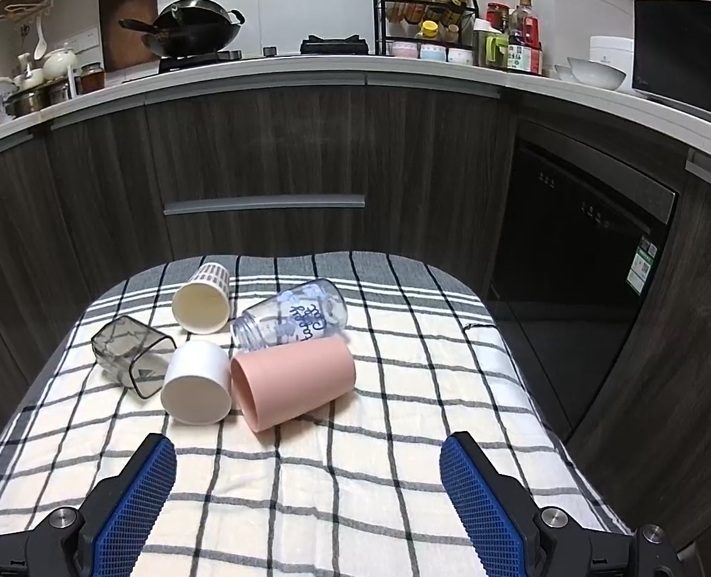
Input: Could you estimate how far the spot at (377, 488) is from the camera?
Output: 11.9 in
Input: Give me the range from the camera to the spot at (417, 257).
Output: 46.8 in
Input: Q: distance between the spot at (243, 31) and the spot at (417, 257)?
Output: 43.6 in
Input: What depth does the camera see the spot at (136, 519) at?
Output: 2.8 in
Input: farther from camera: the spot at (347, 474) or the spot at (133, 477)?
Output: the spot at (347, 474)
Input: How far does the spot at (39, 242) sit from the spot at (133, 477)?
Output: 48.8 in
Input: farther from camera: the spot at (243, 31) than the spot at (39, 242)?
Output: yes
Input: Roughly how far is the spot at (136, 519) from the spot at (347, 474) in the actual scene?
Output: 10.6 in
